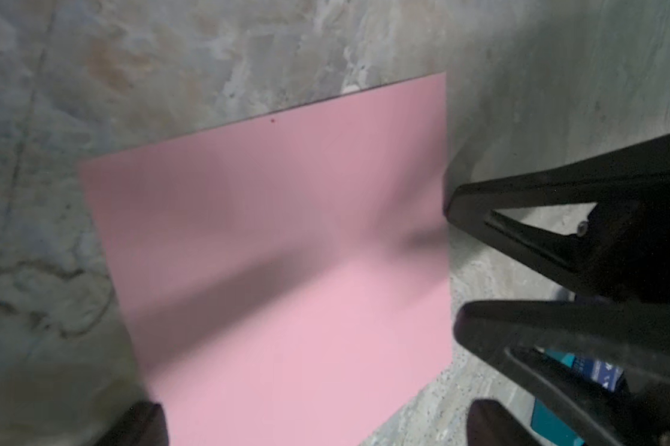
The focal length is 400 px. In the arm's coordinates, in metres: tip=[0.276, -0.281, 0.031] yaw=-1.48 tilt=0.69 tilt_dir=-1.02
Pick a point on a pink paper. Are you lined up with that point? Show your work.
Pink paper: at (281, 274)
Where the gripper would land if lowered straight down: (259, 364)
Offset right in the image ~ 0.008 m
Offset up in the image ~ 0.023 m
Image right, in the arm's axes = (cos(yaw), sin(yaw)) = (cos(-1.48), sin(-1.48)) = (0.091, -0.996)
Image up, in the arm's axes = (-sin(yaw), cos(yaw)) = (0.996, 0.091)
Move = offset right * image right + offset up * image up = 0.008 * (0.091, -0.996) + 0.023 * (0.996, 0.091) = (0.024, -0.006) m
New position = tip + move = (0.276, -0.281) + (0.024, -0.006) = (0.300, -0.287) m
Distance to move = sqrt(0.024**2 + (-0.006)**2) = 0.025 m
Lined up (within 0.02 m)? 0.025 >= 0.02, so no
